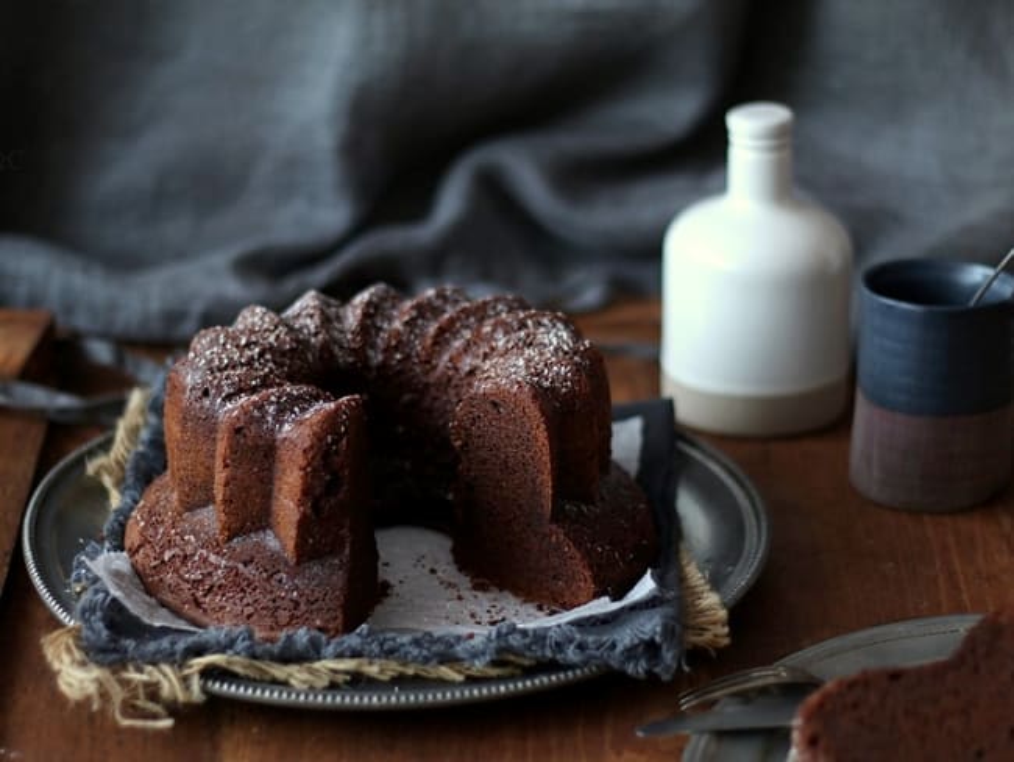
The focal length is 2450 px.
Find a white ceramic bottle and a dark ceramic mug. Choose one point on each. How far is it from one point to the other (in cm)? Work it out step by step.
White ceramic bottle: at (755, 294), depth: about 116.6 cm
Dark ceramic mug: at (933, 384), depth: about 107.8 cm
Difference in the image plane: about 8.1 cm
Depth difference = 116.6 - 107.8 = 8.8 cm
Straight-line distance = sqrt(difference in the image plane^2 + depth difference^2) = sqrt(8.1^2 + 8.8^2) = 12.0 cm
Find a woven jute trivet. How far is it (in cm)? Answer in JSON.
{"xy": [183, 680], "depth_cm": 94.0}
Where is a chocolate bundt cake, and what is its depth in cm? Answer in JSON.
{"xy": [382, 459], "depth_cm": 108.3}
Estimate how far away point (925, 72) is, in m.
1.349
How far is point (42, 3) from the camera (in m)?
1.342
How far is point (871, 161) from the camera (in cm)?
137.7
